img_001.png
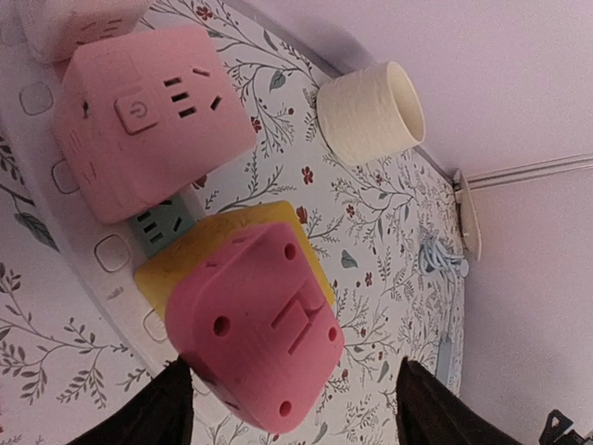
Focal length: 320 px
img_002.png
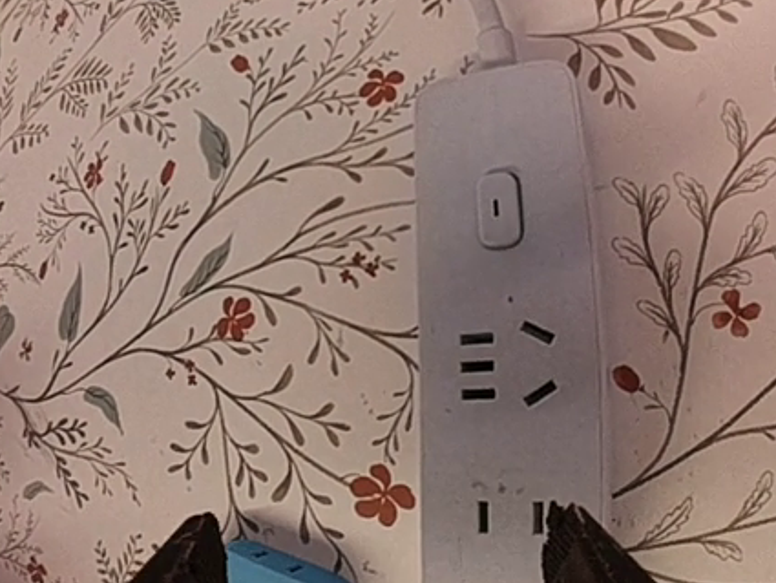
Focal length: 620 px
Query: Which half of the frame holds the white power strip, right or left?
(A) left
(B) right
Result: B
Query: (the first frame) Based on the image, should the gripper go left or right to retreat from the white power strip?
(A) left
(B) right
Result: B
